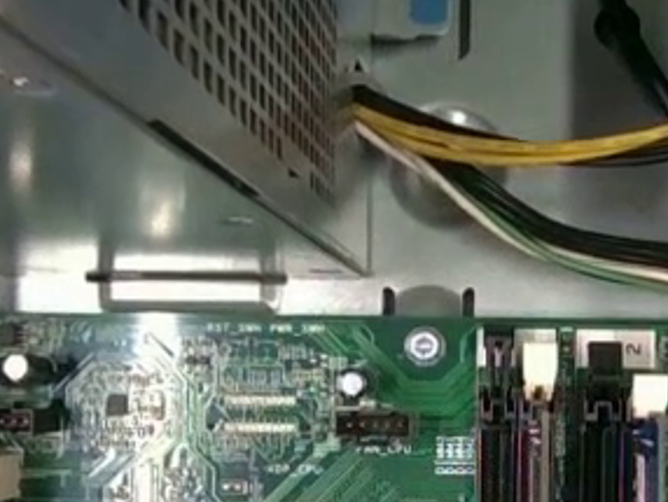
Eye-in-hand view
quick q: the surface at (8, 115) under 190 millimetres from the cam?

Yes

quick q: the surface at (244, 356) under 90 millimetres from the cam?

No

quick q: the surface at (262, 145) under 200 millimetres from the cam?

Yes

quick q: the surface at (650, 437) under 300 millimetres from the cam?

Yes

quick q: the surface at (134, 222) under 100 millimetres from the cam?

No

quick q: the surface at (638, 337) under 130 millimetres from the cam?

No

